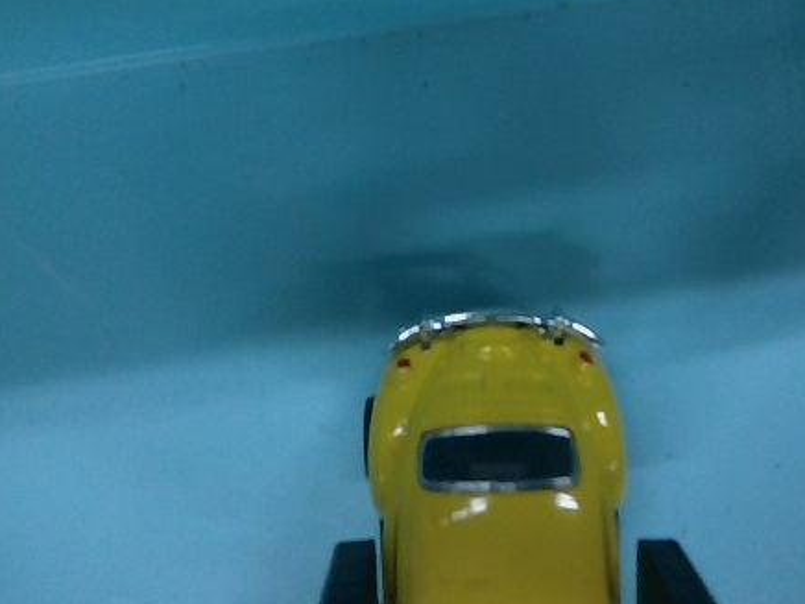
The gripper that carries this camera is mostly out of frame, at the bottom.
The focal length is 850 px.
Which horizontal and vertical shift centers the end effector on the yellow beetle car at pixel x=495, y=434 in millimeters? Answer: 4 mm left / 35 mm up
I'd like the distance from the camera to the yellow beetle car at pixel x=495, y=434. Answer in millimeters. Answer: approximately 139 mm
